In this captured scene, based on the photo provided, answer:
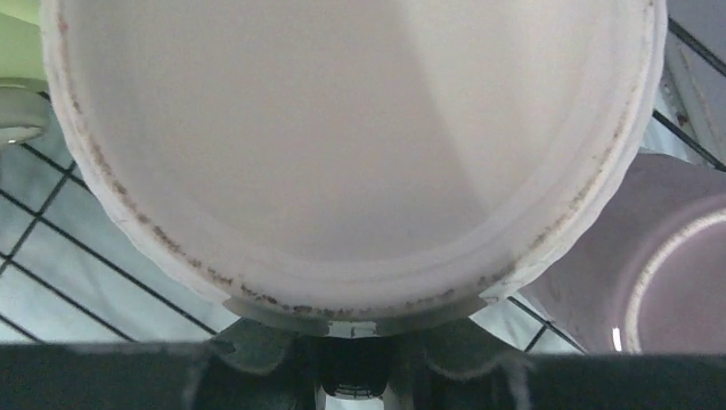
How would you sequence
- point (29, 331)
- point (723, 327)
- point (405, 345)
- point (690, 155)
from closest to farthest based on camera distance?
point (405, 345) < point (723, 327) < point (29, 331) < point (690, 155)

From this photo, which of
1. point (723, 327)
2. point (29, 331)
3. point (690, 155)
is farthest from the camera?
point (690, 155)

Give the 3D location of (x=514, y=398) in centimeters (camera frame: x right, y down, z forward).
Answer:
(1.0, 1.3, 3.3)

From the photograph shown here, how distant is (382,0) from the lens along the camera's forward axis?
91 millimetres

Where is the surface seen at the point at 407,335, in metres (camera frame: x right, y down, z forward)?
(0.007, 0.022, 0.084)

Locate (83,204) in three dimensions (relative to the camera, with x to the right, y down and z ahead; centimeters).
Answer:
(-14.4, 0.0, 25.0)

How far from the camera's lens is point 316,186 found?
92mm

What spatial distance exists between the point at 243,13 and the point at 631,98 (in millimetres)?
72

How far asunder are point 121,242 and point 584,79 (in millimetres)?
241

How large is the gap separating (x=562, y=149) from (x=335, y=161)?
4.2cm

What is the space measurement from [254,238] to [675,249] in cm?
13.8

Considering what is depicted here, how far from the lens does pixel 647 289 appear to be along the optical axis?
16.1cm

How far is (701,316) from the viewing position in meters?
0.17

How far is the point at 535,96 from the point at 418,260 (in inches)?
1.48

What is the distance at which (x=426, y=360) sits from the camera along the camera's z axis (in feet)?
0.22

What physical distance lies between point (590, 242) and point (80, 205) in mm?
239

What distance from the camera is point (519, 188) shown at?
0.299 ft

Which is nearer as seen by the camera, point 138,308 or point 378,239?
point 378,239

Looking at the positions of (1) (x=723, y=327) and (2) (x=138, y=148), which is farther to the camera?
(1) (x=723, y=327)

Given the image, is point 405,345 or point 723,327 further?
point 723,327

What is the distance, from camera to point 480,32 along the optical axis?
0.09m

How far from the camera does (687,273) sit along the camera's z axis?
0.16 m

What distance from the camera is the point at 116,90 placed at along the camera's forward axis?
0.09m
